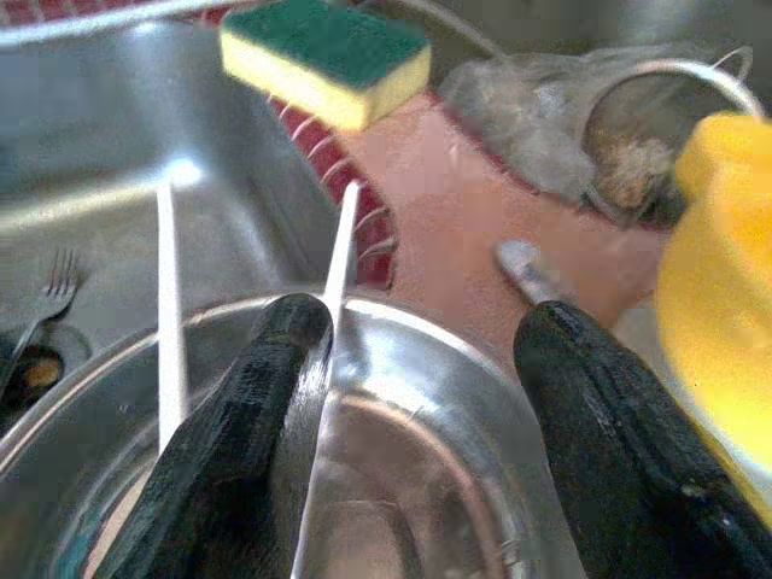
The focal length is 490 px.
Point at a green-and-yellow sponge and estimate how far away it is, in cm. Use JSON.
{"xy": [344, 65], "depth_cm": 23.9}
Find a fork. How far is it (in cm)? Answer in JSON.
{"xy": [54, 298], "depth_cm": 36.4}
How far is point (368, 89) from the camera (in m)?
0.23
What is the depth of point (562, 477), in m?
0.08
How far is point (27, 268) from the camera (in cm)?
37.4
